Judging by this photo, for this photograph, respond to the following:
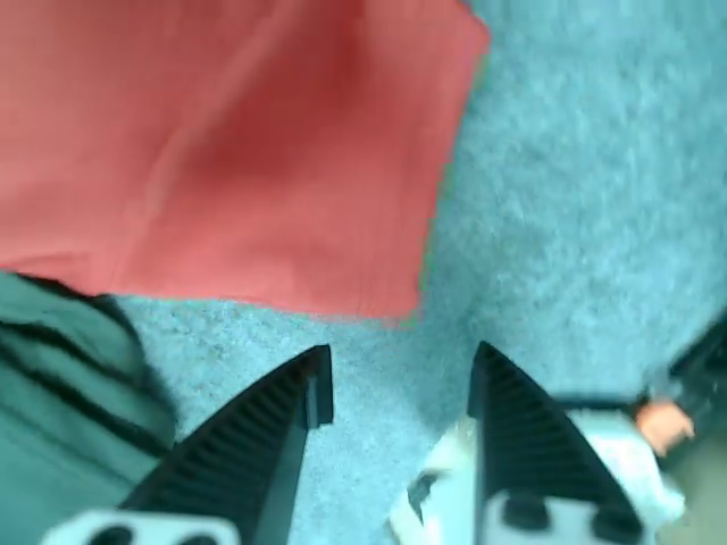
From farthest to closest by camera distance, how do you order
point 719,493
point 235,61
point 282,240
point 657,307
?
point 719,493, point 657,307, point 282,240, point 235,61

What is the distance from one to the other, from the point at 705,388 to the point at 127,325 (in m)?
0.231

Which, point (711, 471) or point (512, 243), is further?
point (711, 471)

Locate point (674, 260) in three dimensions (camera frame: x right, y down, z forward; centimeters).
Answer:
(11.6, -0.5, 19.0)

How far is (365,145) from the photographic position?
6.60 inches

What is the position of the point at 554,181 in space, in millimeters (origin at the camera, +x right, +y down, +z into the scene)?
(67, -32, 177)

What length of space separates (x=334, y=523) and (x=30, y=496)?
0.127 metres

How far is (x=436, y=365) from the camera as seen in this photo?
20.7 cm

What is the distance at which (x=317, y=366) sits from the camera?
12.6cm

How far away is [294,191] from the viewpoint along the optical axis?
171 millimetres

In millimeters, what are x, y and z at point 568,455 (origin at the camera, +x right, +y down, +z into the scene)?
(37, 32, 91)

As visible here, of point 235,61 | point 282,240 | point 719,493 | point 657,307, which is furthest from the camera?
point 719,493

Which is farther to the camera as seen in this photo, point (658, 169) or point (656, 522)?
point (656, 522)

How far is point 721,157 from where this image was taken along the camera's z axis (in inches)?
6.85

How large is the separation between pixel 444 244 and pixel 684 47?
96 mm

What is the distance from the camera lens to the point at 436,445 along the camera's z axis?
223mm

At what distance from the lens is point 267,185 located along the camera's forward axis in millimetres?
169

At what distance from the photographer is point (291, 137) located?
0.165m

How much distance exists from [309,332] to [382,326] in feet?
0.094

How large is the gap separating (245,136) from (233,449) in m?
0.103

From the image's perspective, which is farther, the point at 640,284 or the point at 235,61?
the point at 640,284

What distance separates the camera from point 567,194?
17.9cm

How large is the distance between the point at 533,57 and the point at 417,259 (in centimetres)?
7.5
